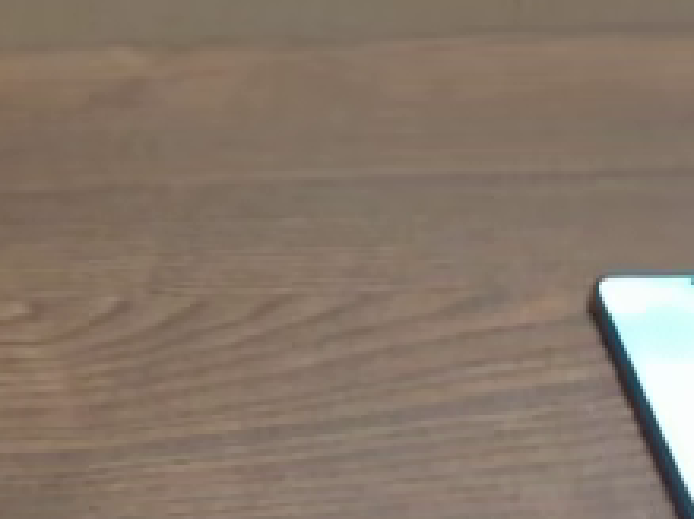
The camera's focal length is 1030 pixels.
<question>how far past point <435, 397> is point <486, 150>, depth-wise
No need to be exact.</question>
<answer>0.14 m</answer>
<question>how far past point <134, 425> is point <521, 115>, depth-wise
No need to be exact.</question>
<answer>0.19 m</answer>
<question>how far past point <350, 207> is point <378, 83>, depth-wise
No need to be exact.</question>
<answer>0.11 m</answer>
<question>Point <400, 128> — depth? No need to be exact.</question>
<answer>0.52 m</answer>
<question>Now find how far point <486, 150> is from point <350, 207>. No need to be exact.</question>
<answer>0.08 m</answer>
